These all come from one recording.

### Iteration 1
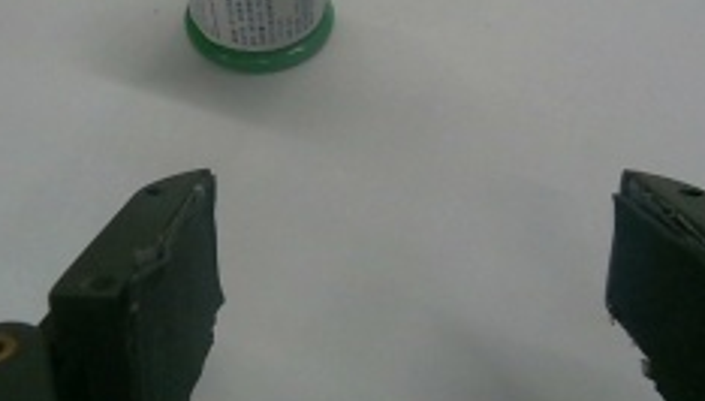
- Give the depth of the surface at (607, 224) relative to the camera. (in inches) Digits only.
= 5.8

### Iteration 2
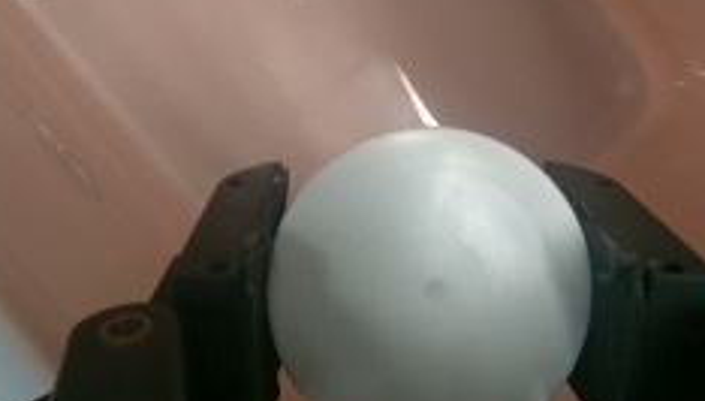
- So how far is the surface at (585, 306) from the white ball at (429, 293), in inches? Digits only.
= 0.8
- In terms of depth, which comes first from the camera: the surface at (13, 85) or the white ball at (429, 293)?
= white ball at (429, 293)
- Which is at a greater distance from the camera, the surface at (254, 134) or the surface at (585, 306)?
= surface at (254, 134)

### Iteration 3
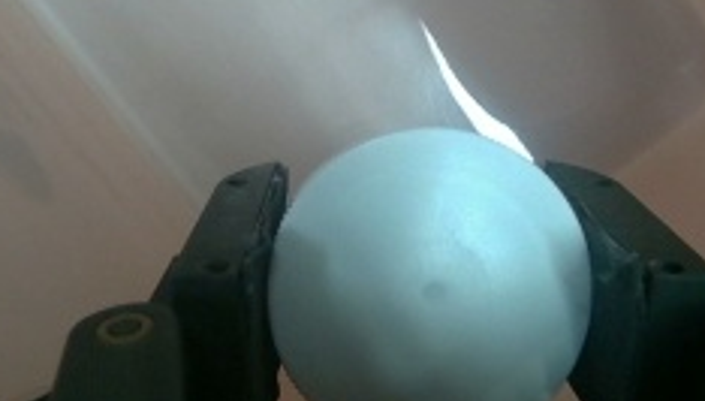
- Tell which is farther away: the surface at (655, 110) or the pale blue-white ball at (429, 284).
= surface at (655, 110)
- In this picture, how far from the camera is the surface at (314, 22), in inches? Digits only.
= 7.0
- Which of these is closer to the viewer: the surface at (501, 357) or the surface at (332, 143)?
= surface at (501, 357)
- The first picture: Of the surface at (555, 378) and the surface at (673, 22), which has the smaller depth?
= surface at (555, 378)

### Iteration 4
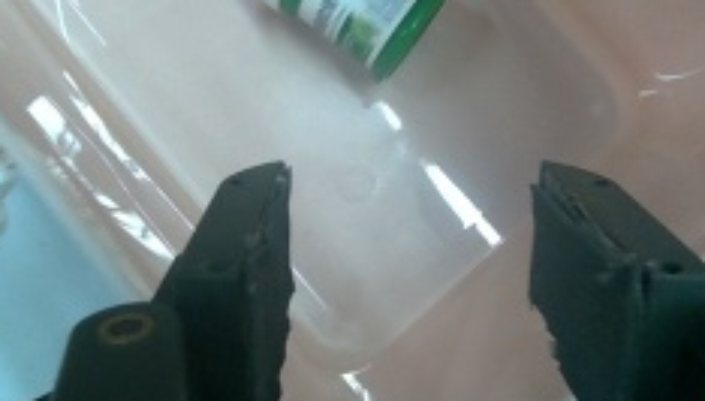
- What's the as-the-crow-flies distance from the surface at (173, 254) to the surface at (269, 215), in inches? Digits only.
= 6.0
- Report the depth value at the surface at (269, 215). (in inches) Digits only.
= 3.5
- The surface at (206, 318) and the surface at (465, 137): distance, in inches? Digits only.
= 7.0
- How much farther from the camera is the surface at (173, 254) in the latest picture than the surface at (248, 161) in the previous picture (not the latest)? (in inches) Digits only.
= 1.9
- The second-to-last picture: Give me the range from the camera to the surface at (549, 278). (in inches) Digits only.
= 3.2
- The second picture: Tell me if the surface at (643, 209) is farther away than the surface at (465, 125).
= no
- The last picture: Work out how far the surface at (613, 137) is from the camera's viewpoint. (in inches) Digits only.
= 9.4
